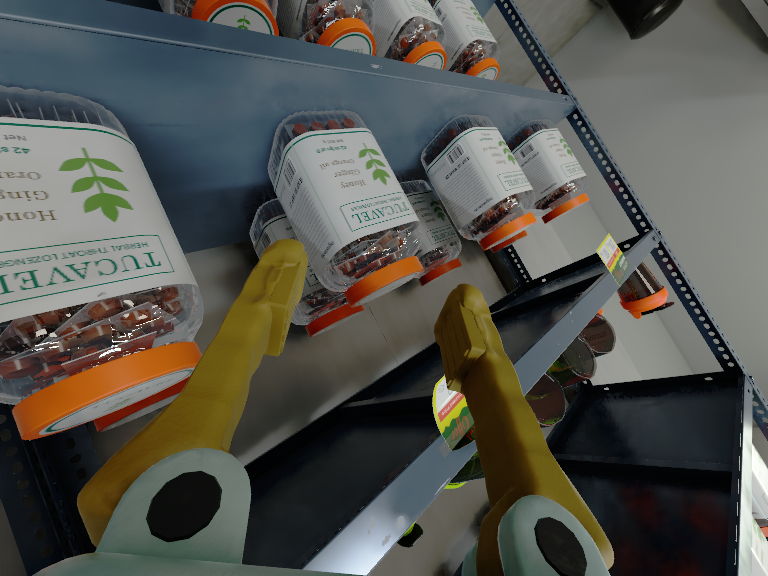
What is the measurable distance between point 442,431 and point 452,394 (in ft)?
0.102

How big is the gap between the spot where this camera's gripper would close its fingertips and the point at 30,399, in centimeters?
23.2

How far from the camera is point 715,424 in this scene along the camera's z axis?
0.693 meters

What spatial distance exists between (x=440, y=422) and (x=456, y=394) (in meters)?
0.029

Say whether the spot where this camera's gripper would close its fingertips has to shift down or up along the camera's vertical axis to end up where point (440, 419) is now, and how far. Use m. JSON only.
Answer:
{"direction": "down", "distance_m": 0.105}

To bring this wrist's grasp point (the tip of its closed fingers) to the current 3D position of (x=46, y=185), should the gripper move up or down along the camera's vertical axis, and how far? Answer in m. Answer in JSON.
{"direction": "up", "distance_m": 0.072}

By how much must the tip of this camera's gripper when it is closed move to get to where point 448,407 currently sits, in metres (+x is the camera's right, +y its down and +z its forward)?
(0.058, 0.098, 0.128)

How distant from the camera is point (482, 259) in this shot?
116.0cm

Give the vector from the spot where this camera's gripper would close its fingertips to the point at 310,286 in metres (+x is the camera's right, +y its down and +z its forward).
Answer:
(-0.117, -0.005, 0.380)

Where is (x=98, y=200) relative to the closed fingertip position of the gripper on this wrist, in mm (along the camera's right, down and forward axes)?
(-204, -66, 93)

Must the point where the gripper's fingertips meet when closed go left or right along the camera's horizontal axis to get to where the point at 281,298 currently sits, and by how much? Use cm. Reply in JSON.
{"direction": "left", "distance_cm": 2.8}

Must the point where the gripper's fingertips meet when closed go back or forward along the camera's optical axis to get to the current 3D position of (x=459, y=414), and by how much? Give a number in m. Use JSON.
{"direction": "forward", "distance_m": 0.134}

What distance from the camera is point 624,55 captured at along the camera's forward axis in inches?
79.21

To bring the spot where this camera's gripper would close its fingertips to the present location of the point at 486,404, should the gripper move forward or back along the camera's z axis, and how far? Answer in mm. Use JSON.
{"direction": "back", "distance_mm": 40}

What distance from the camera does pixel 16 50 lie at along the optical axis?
216 millimetres

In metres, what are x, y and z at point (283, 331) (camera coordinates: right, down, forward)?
(-0.033, 0.014, 0.102)

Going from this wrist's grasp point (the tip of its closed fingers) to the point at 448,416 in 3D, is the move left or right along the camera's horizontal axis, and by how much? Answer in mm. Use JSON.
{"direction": "right", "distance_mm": 58}

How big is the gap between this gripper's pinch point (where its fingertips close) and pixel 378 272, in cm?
24.2

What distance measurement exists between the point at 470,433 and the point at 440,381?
6.0 centimetres

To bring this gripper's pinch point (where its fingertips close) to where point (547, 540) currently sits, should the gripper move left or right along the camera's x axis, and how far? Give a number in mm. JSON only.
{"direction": "right", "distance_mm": 33}
